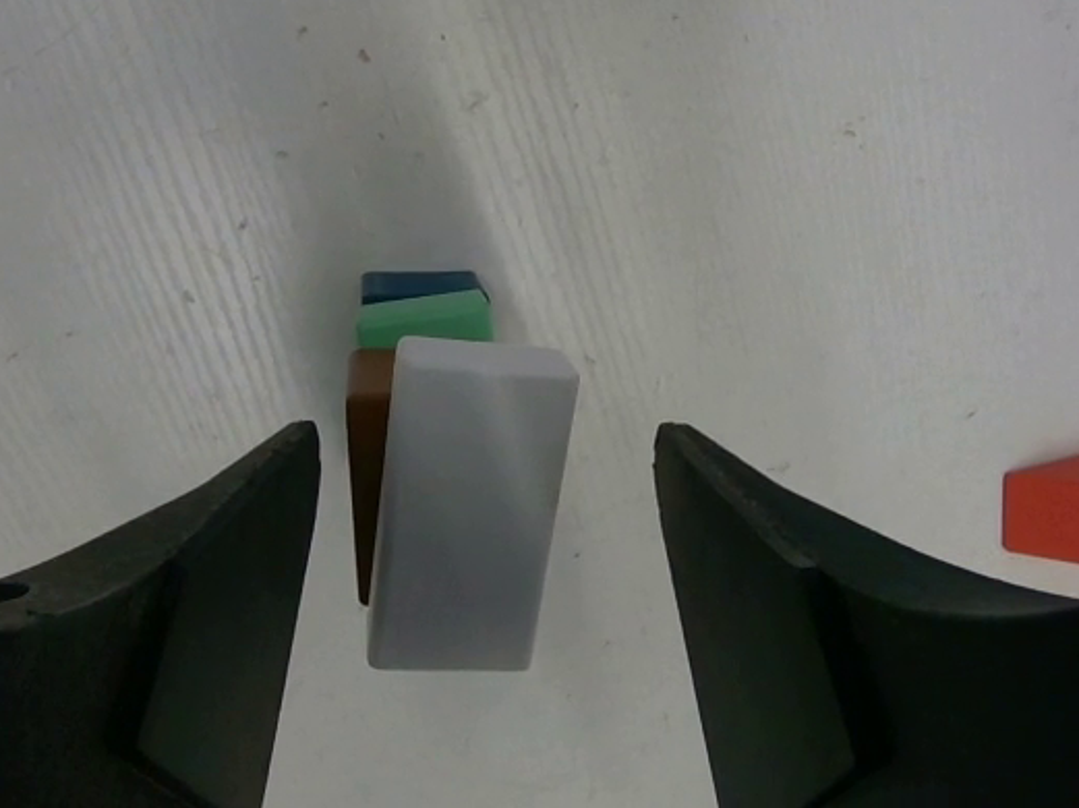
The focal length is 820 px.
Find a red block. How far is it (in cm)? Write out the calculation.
Location: (1057, 500)
Endpoints: (1056, 460), (1056, 558)
Size in the image = 558 − 460 = 98 px
Real size ≈ 3.2 cm
Distance from the camera = focal length × real size / size in the image = 820 × 3.2 / 98 = 26.8 cm
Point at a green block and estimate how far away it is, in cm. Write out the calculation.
Location: (454, 313)
Endpoints: (358, 323), (488, 315)
Size in the image = √((488 − 358)² + (323 − 315)²) = 130 px
Real size ≈ 2.9 cm
Distance from the camera = focal length × real size / size in the image = 820 × 2.9 / 130 = 18.3 cm
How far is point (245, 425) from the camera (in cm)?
22.0
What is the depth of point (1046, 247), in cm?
24.6
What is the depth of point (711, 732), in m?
0.114
